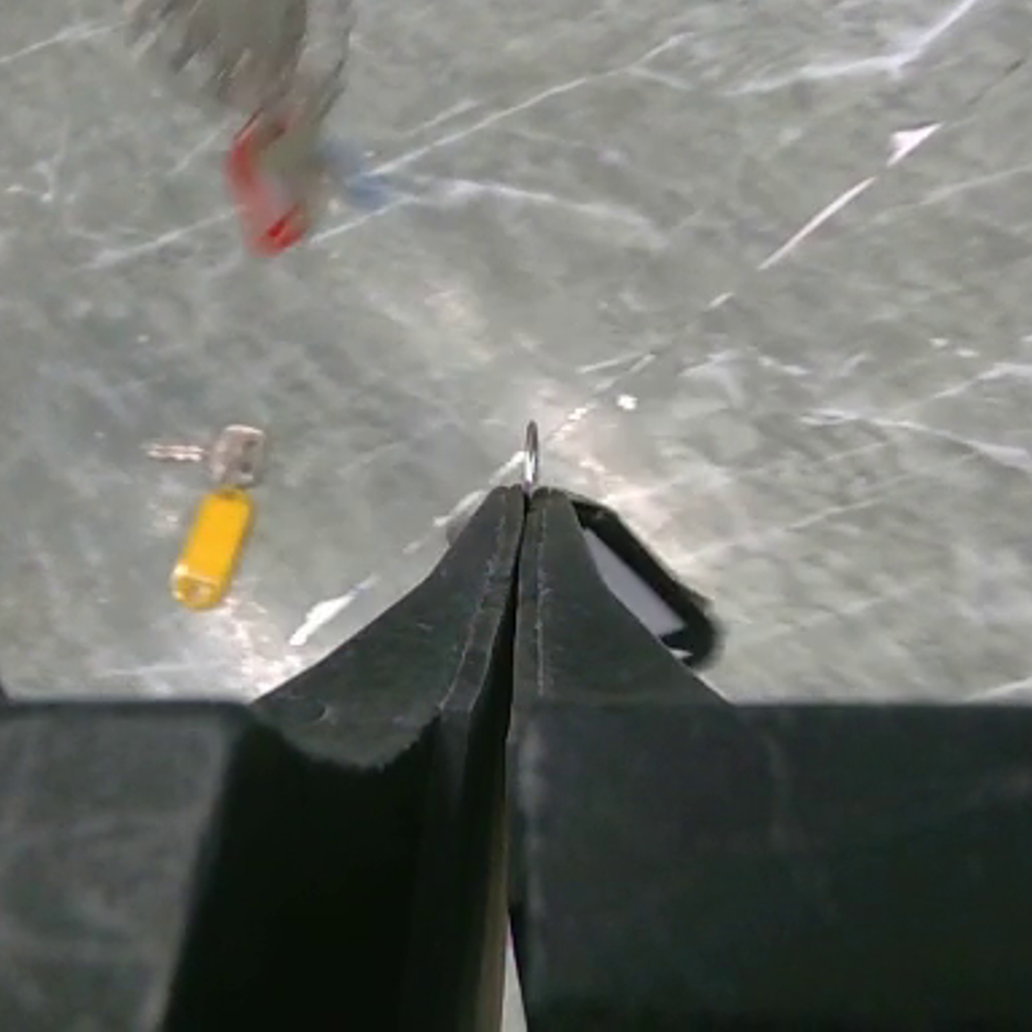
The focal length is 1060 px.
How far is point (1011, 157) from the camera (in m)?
0.427
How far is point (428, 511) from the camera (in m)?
0.405
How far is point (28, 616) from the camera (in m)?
0.411
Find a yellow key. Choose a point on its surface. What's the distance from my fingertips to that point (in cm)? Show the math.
Where the fingertips would meet: pixel (525, 513), depth: about 14.9 cm
Yellow key: pixel (205, 568), depth: about 40.4 cm
Ahead = object depth - fingertip depth = 40.4 - 14.9 = 25.5 cm
Right of the fingertips: about -13.2 cm
Down from the fingertips: about 5.3 cm
Straight-line distance = sqrt(ahead^2 + right^2 + down^2) = sqrt(25.5^2 + (-13.2)^2 + 5.3^2) = 29.2 cm
